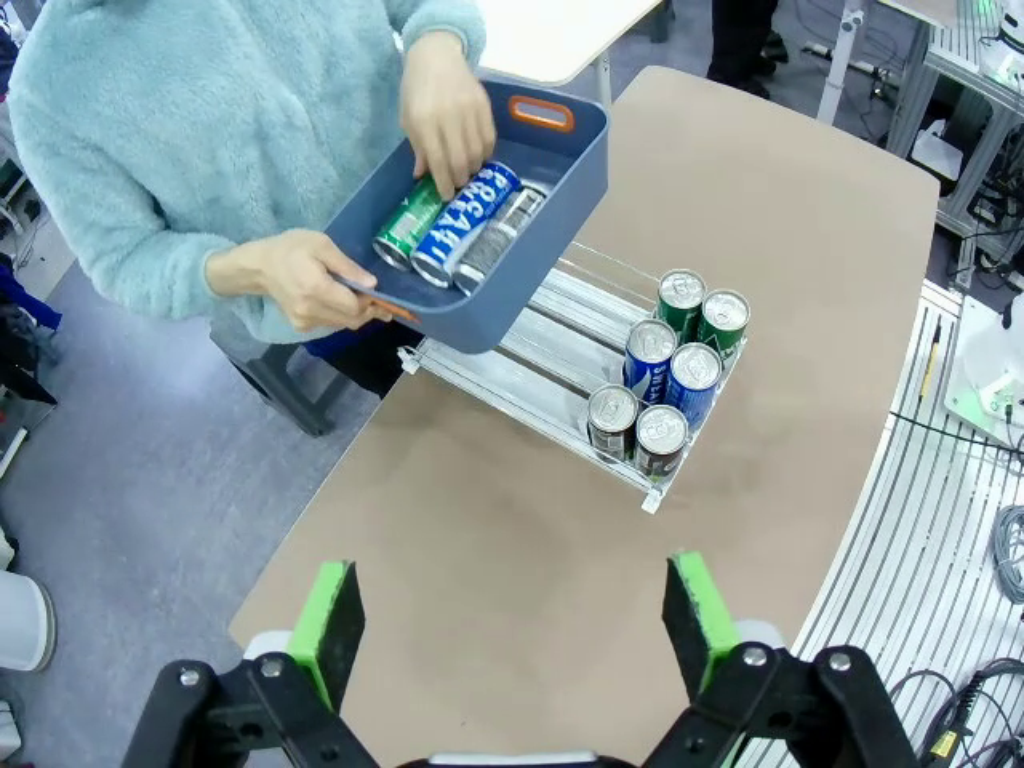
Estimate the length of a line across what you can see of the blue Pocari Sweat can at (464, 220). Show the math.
Physical size: about 4.1 cm
Endpoints: (446, 208), (480, 232)
Size in pixels = sqrt((480 - 446)^2 + (232 - 208)^2) = 42 px
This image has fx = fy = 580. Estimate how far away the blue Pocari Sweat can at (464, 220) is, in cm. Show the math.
Depth = focal length * physical size / size in pixels = 580 * 4.1 / 42 = 56.6 cm
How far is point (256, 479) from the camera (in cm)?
174.3
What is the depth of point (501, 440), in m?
0.707
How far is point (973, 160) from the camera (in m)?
1.333
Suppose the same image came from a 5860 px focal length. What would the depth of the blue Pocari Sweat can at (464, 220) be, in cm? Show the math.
Depth = focal length * physical size / size in pixels = 5860 * 4.1 / 42 = 572.0 cm
